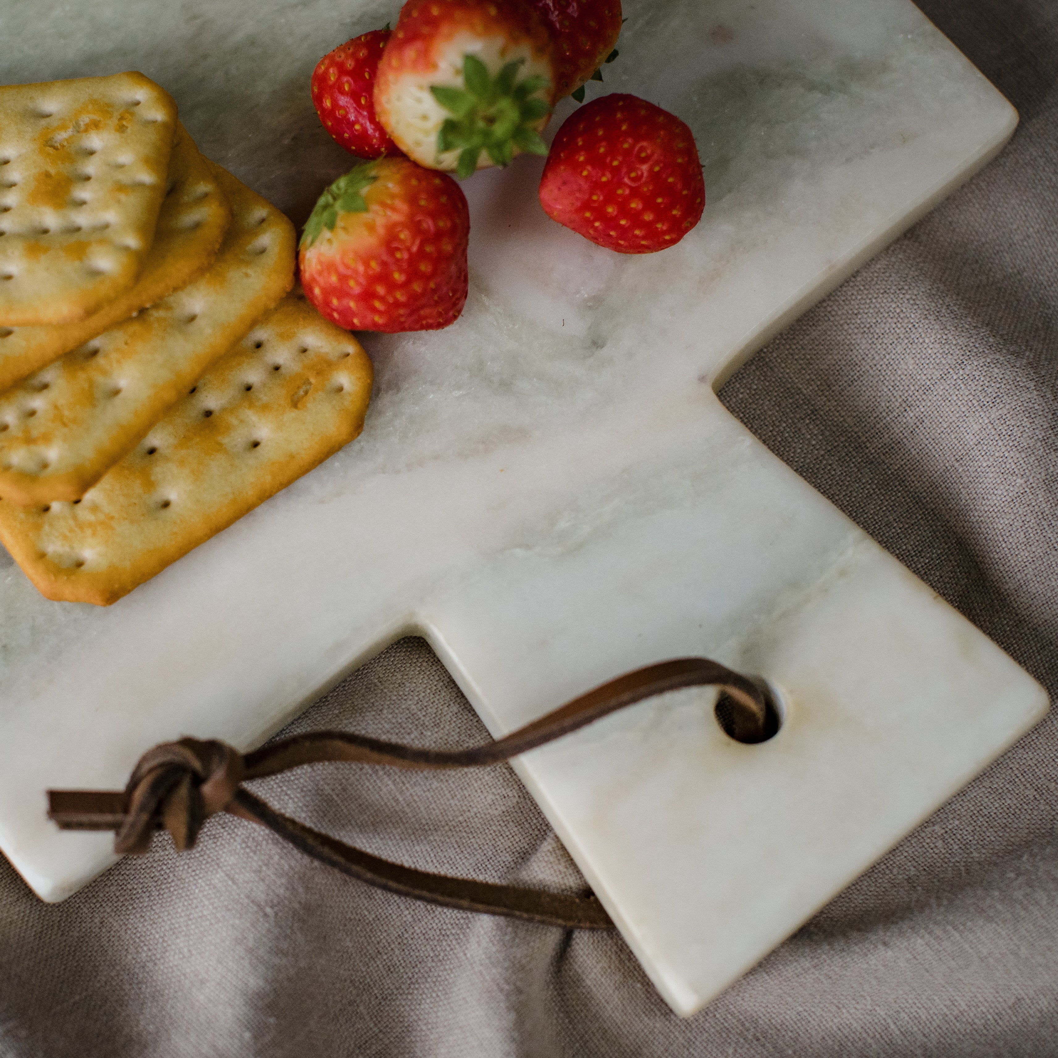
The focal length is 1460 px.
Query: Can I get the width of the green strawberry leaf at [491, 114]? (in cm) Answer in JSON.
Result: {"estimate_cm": 2.3}
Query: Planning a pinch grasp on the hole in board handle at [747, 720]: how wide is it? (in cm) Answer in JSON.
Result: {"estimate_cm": 1.3}
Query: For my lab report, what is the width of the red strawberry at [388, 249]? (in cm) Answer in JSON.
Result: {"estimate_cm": 3.2}
